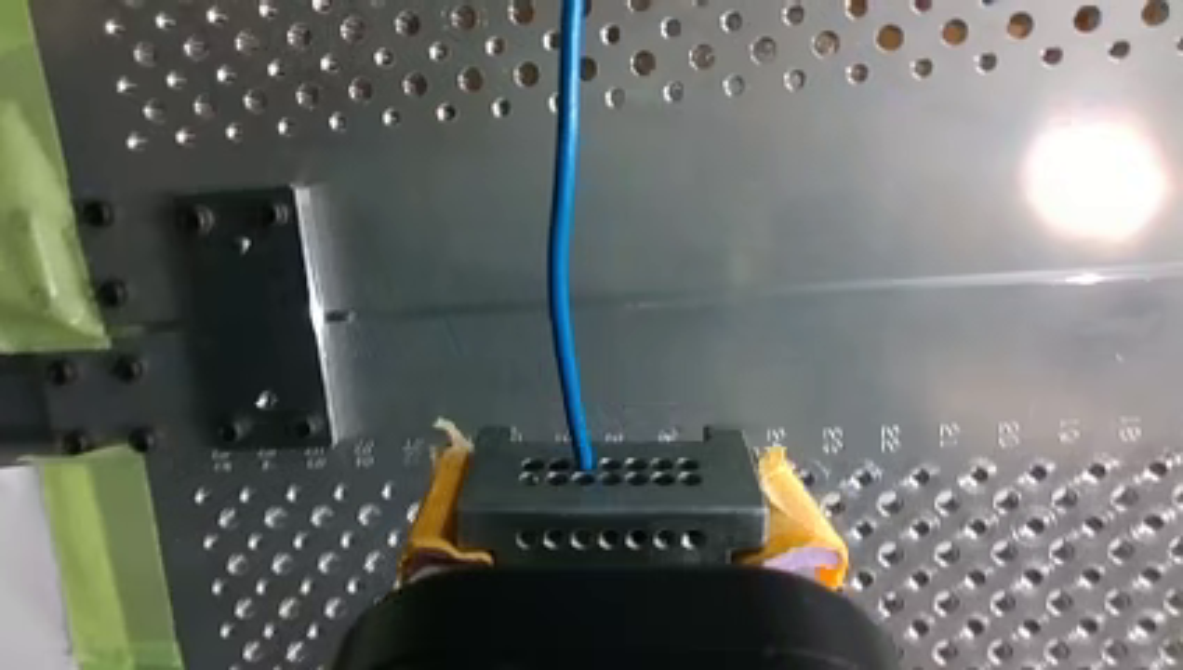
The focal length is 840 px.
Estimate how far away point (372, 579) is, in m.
0.34
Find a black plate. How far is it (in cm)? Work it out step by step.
Position in the image: (258, 328)
Edge pixels: (229, 191), (265, 446)
Apparent size = √((265 - 229)² + (446 - 191)²) = 258 px
Actual size ≈ 9.7 cm
Depth = focal length · actual size / apparent size = 840 · 9.7 / 258 = 31.6 cm
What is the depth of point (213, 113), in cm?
30.7
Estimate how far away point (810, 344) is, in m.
0.30
